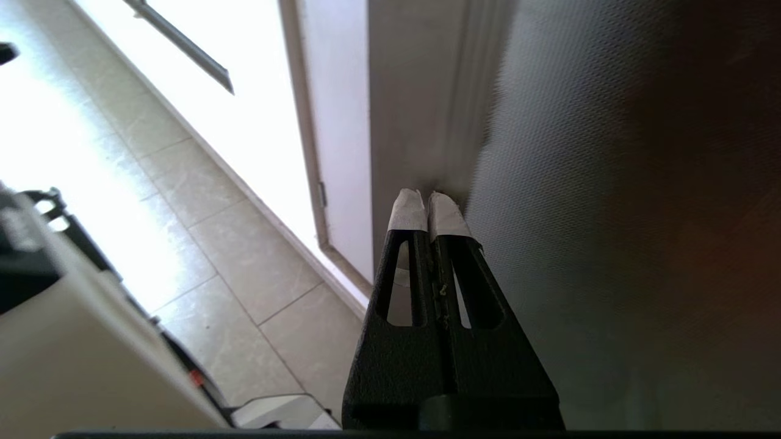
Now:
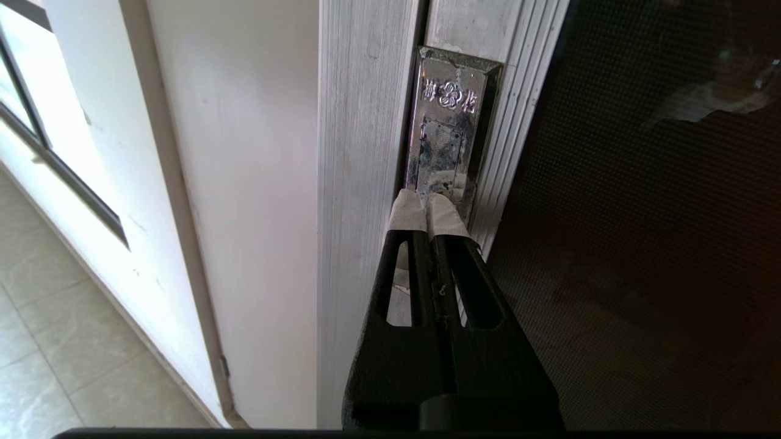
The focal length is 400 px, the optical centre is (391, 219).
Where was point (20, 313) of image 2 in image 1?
[140, 162]
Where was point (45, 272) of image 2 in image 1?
[154, 131]
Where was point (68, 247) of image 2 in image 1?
[171, 109]
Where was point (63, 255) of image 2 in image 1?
[167, 117]
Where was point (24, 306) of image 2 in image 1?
[142, 158]
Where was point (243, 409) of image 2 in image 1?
[338, 240]
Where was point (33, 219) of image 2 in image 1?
[139, 86]
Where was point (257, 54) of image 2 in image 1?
out of view
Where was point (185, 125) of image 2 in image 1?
out of view
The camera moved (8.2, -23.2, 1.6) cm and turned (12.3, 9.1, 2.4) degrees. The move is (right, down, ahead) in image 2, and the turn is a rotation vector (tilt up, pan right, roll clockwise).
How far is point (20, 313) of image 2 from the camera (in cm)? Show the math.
Same point in image 1: (140, 162)
Lens distortion: small
Without the rotation = (140, 162) rotated by (-12.3, -9.1, -2.4) degrees = (42, 260)
Parallax in y = 260 - 313 = -53 px
Pixels from centre = 260 - 219 = 41 px
Depth = (focal length · move down - pixels from centre · move ahead) / parallax = (400 · (-23.2) - 41 · 1.6) / (-53) = (-9280 - 65.6) / (-53) = -9345.6 / (-53) = 176.3 cm
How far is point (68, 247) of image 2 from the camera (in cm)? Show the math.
Same point in image 1: (171, 109)
Lens distortion: small
Without the rotation = (171, 109) rotated by (-12.3, -9.1, -2.4) degrees = (86, 202)
Parallax in y = 202 - 247 = -45 px
Pixels from centre = 202 - 219 = -17 px
Depth = (focal length · move down - pixels from centre · move ahead) / parallax = (400 · (-23.2) - (-17) · 1.6) / (-45) = (-9280 - (-27.2)) / (-45) = -9252.8 / (-45) = 205.6 cm
